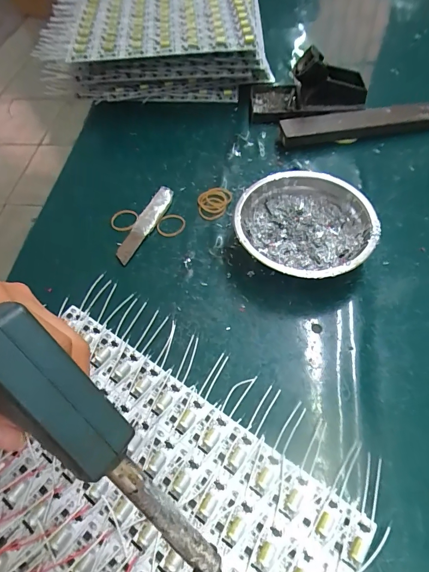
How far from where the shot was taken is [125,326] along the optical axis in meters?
0.307

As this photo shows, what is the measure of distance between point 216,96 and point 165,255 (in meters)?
0.280

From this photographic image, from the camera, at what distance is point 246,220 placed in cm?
33.9

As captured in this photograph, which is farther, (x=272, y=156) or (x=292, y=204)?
(x=272, y=156)

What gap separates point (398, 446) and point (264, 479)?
0.100 meters

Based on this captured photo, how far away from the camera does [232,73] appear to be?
0.466 metres

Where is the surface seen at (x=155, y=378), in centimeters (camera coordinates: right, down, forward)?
(-4.8, 7.5, 28.4)

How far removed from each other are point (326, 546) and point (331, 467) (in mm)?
46

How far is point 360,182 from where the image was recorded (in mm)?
390

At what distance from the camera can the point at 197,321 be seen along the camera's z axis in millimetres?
313

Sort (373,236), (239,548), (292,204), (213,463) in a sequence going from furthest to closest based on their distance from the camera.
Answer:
(292,204), (373,236), (213,463), (239,548)

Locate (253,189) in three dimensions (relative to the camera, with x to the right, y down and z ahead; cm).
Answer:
(3.9, -9.6, 34.7)

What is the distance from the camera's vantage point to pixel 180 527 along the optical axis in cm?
16.8

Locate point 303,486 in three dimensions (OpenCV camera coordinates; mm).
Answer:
(61, 138, 239)

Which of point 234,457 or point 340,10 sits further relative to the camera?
point 340,10

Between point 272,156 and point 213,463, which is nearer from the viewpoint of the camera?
point 213,463

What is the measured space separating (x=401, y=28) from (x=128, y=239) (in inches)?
18.69

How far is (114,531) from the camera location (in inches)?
9.03

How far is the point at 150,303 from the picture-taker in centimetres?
31.8

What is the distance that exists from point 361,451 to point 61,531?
0.209 meters

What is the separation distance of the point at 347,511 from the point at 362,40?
542 millimetres

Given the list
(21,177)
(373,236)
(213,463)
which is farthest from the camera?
(21,177)

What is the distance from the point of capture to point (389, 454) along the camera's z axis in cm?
24.6
